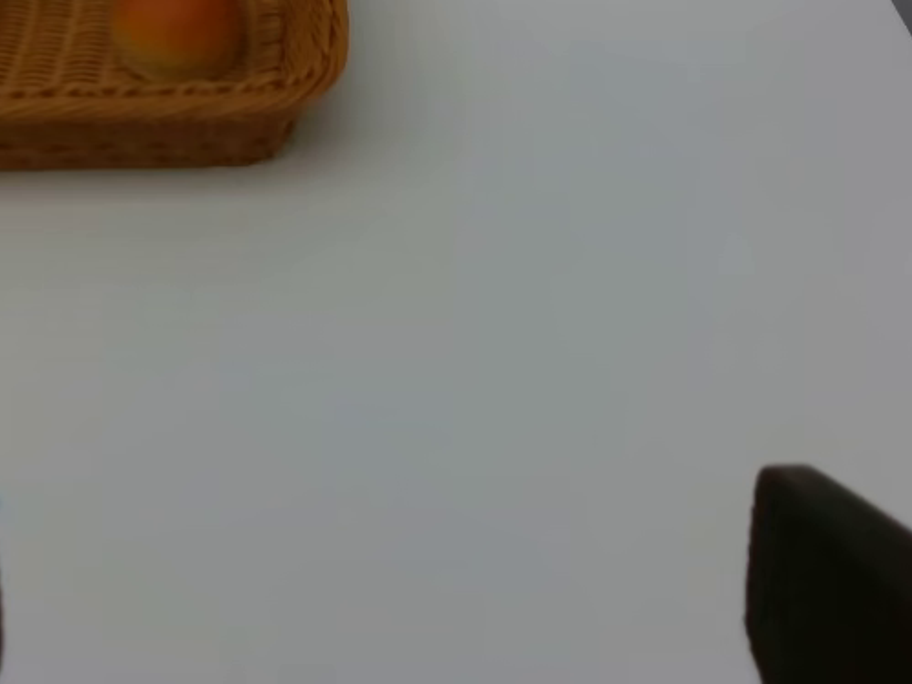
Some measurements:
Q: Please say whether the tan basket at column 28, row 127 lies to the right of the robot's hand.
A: No.
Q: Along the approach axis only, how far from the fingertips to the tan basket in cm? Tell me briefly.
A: Around 39.0 cm forward.
